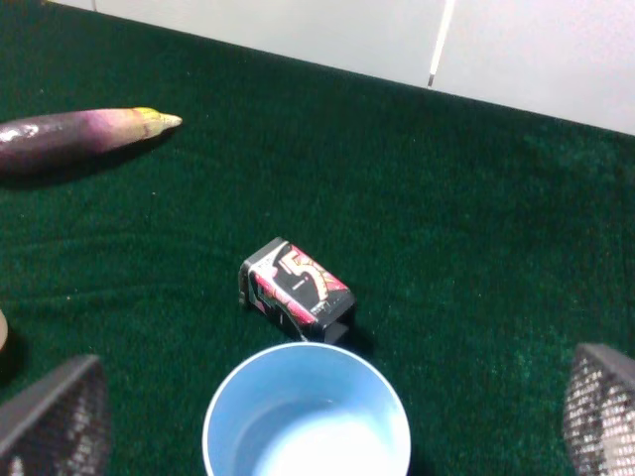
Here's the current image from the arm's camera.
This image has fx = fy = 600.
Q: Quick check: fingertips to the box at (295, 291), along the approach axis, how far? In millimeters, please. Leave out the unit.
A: 271
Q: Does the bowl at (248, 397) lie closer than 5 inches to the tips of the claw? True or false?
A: False
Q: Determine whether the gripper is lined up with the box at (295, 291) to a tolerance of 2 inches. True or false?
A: False
